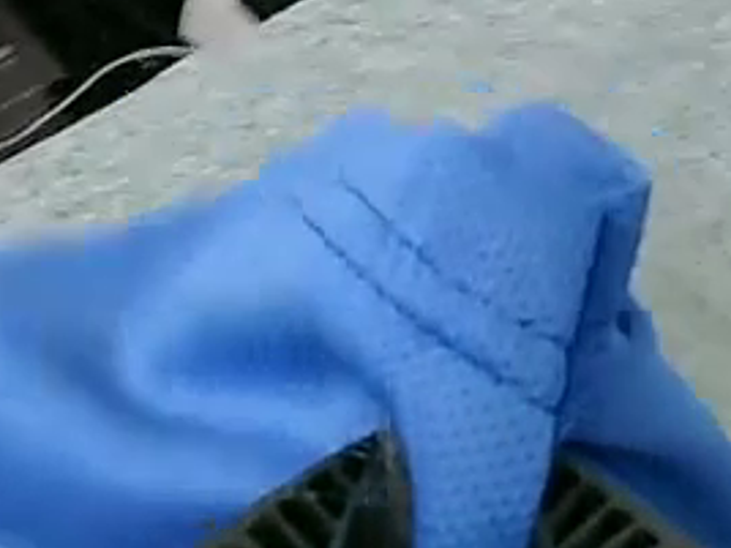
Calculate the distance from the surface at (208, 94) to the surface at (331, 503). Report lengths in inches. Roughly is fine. 20in
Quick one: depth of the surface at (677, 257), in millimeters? Estimated at 492mm.
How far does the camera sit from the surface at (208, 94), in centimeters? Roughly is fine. That's 61cm.
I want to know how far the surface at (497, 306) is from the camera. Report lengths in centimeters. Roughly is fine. The camera is 13cm from the surface at (497, 306).
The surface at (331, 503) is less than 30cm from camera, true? Yes
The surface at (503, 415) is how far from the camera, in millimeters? Close to 124mm.
